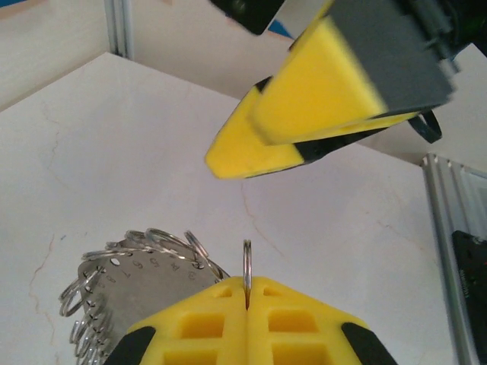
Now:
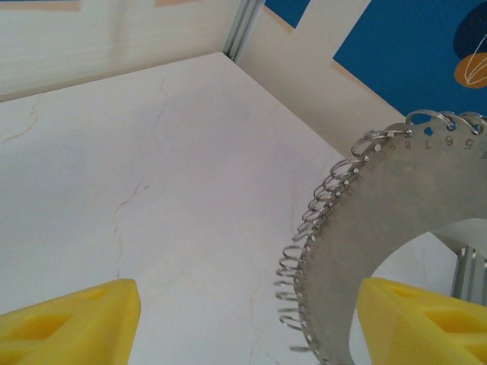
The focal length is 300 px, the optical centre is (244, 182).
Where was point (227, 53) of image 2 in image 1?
[116, 51]
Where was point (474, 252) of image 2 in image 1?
[435, 157]
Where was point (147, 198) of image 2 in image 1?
[67, 249]
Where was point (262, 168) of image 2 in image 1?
[194, 160]
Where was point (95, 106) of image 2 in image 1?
out of view
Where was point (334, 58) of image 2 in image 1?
[227, 14]
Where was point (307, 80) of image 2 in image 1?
[211, 49]
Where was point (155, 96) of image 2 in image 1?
[42, 129]
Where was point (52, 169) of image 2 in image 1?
out of view
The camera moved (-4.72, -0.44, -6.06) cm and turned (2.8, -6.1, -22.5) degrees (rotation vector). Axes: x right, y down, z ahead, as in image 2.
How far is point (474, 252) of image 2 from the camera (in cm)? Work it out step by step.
In image 1: (435, 157)
Lens distortion: small
Corrected for the turn = (435, 157) rotated by (-2.8, 6.1, 22.5) degrees = (475, 258)
Parallax in y = 258 - 252 = 6 px, too small to triangulate
Estimated depth ≈ 64.6 cm
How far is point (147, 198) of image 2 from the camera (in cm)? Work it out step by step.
In image 1: (67, 249)
Lens distortion: small
Corrected for the turn = (67, 249) rotated by (-2.8, 6.1, 22.5) degrees = (92, 196)
Parallax in x = 92 - 147 = -55 px
Pixels from centre = 92 - 244 = -152 px
Depth = (focal length * move right - pixels from centre * move ahead) / parallax = (300 * (-4.72) - (-152) * (-6.06)) / (-55) = (-1416 - 921.12) / (-55) = -2337.12 / (-55) = 42.5 cm
